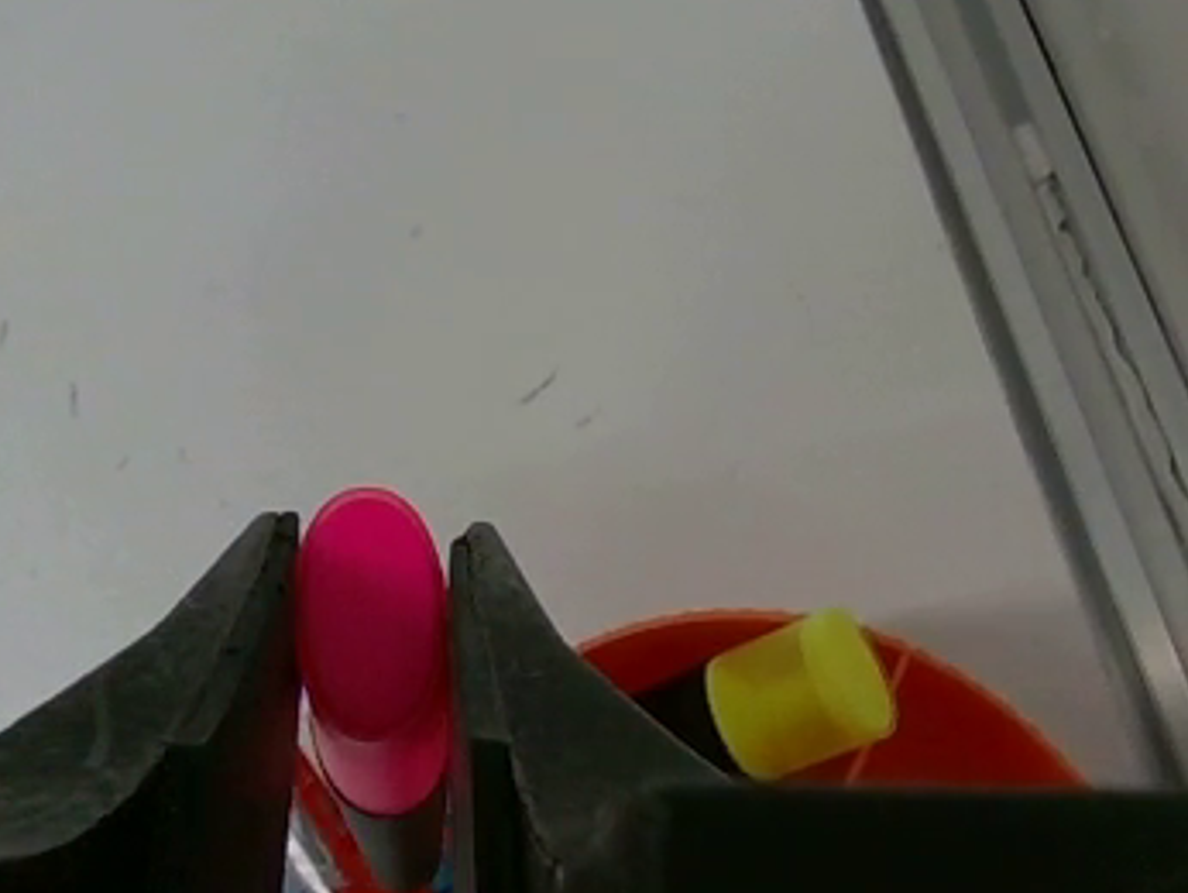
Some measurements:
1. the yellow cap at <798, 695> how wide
34 mm
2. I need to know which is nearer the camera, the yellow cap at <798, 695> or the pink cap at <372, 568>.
The pink cap
